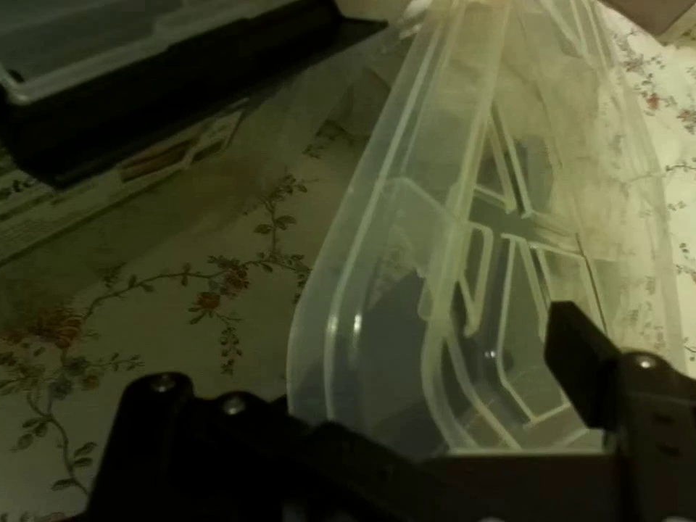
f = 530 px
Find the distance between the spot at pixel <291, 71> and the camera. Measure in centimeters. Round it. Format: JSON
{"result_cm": 16}
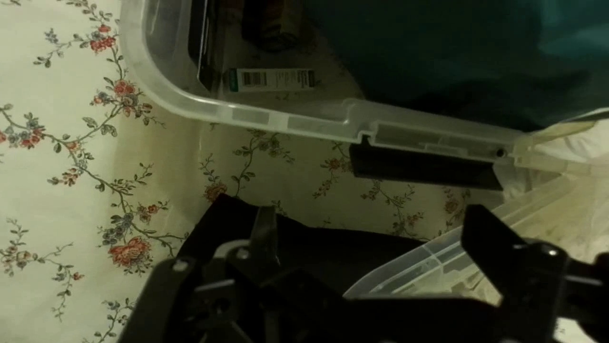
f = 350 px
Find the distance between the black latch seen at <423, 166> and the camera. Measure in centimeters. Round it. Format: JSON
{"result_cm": 23}
